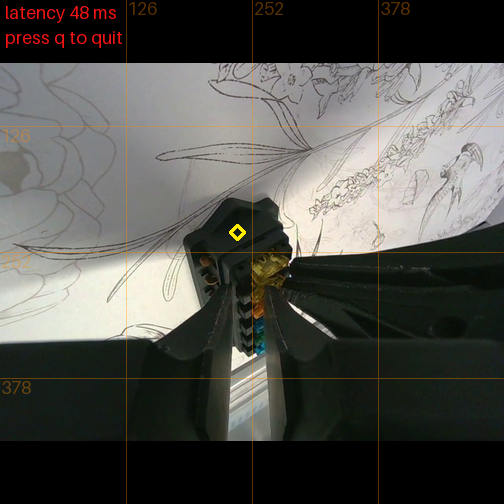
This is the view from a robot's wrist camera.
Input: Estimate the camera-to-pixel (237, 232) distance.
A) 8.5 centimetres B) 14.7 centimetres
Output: B
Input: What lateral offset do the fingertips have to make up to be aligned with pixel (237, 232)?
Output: 0.1 centimetres to the left.
